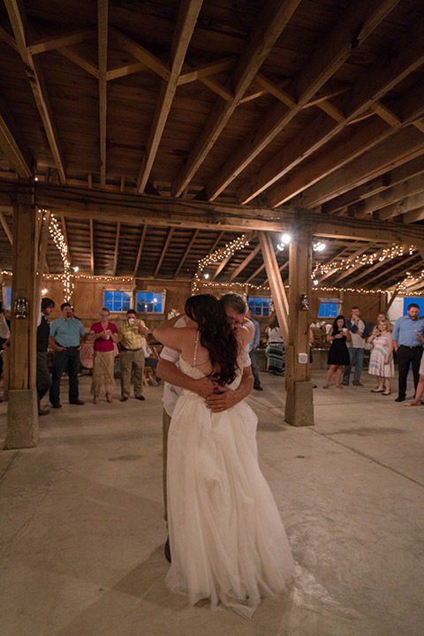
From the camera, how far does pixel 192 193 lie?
7.30 metres

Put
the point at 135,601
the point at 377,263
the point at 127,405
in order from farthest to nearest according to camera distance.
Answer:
the point at 377,263 > the point at 127,405 > the point at 135,601

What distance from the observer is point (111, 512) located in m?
3.24

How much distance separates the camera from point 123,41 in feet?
9.39

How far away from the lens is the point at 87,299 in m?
15.0

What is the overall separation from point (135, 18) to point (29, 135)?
232 cm

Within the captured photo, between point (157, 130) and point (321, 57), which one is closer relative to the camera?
point (321, 57)

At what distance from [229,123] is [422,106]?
6.18 ft

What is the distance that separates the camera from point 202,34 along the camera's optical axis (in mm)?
2949

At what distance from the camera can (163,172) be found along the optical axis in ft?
18.3

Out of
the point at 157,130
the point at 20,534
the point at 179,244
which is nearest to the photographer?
the point at 20,534

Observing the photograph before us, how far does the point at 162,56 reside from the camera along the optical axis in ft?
10.2

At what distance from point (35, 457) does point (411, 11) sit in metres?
5.50

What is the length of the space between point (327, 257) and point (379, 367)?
7.06 metres

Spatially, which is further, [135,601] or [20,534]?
[20,534]

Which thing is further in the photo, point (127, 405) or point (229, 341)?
point (127, 405)

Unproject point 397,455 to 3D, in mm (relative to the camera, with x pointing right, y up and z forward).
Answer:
(2298, -1706, 4777)

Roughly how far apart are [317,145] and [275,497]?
3.58 meters

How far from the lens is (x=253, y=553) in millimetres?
2193

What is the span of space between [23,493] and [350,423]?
15.9ft

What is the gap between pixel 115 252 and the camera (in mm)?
13188

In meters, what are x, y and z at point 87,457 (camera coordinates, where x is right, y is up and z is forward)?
(-1.48, -1.65, 4.55)

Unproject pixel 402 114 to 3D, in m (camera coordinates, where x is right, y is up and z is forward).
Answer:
(1.79, 1.92, 3.62)
